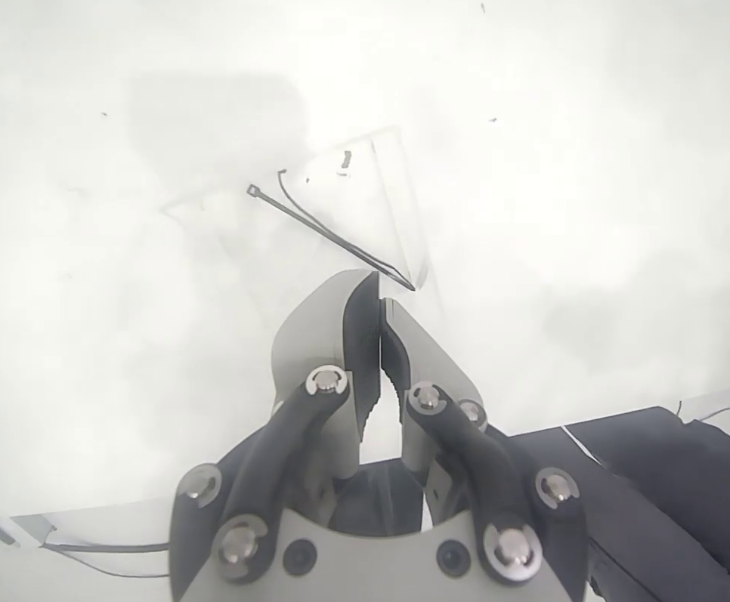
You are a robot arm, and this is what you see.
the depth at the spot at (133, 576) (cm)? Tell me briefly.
Depth: 132.4cm.

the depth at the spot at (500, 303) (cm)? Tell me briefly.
Depth: 22.6cm.

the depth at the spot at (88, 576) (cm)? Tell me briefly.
Depth: 128.7cm.

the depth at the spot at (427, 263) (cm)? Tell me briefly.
Depth: 20.3cm.

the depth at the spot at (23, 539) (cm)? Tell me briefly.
Depth: 117.2cm.

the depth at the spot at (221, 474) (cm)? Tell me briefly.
Depth: 7.6cm.

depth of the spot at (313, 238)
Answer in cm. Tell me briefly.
Close to 18.5cm.

